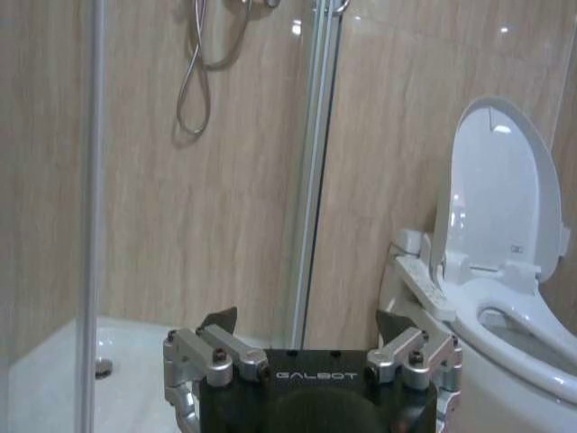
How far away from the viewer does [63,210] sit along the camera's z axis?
1.01 m

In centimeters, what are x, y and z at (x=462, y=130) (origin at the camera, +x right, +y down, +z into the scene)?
(57.1, -22.5, 101.1)

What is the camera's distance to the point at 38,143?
0.87 m

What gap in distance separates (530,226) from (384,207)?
0.49m

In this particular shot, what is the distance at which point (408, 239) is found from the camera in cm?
111.3

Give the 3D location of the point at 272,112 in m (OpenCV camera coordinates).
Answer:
(-0.090, -0.312, 1.162)

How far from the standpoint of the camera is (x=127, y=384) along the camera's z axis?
0.95 meters

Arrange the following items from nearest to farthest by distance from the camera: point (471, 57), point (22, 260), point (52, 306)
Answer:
1. point (22, 260)
2. point (52, 306)
3. point (471, 57)

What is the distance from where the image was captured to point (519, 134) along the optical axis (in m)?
1.04

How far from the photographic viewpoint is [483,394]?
2.417ft

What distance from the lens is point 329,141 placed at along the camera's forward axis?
1196 millimetres

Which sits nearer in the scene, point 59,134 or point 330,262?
point 59,134

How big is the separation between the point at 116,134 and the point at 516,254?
1461 millimetres

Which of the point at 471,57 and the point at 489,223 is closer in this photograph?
the point at 489,223

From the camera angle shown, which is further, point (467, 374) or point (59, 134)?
point (59, 134)

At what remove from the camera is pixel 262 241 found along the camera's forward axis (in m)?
1.19

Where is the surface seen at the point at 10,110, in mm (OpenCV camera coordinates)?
(-749, -210, 767)

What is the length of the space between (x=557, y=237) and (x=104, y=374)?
1533mm

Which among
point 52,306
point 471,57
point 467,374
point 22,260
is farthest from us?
point 471,57

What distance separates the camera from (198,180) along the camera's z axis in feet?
3.75

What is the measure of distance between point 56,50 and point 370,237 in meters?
1.20

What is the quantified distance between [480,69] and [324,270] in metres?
0.92

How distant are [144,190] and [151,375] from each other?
50.4 centimetres
